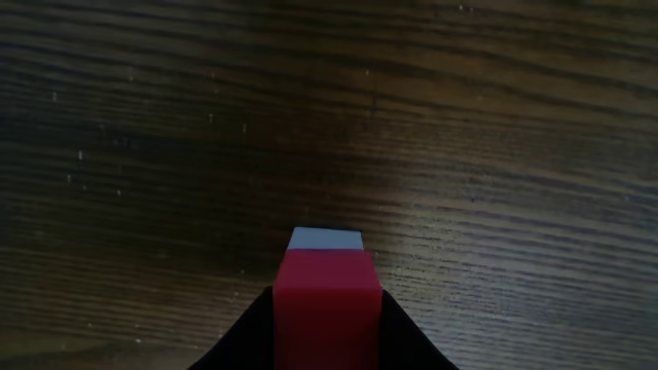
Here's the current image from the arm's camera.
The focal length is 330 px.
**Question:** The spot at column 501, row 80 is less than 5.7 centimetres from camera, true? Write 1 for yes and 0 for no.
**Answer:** 0

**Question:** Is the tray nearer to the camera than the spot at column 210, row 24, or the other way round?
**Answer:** not in the image

